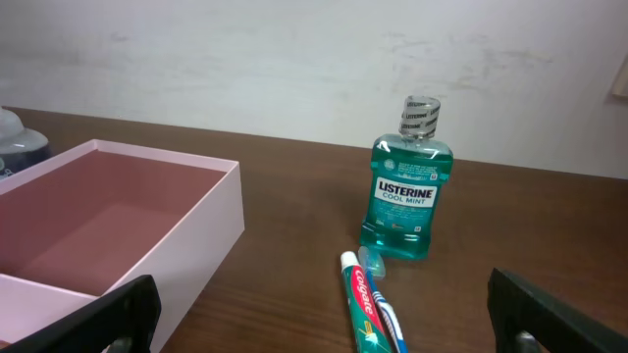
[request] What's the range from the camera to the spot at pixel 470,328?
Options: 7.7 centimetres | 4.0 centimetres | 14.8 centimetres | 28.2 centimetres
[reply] 28.2 centimetres
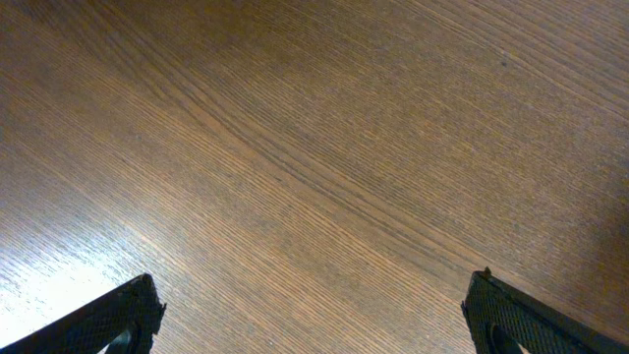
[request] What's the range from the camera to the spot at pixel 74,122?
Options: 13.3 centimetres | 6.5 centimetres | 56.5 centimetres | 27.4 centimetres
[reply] 27.4 centimetres
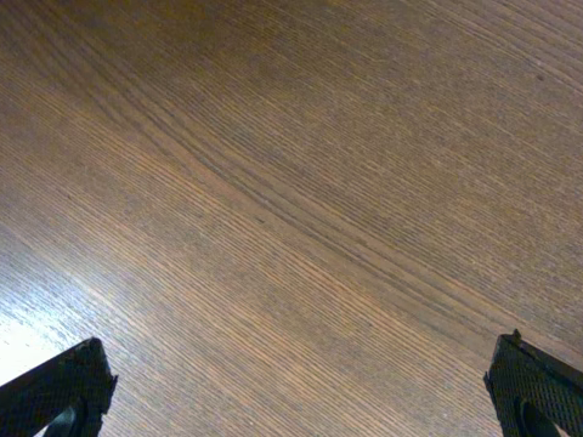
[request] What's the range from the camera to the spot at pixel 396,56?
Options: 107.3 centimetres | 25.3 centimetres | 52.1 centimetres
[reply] 25.3 centimetres
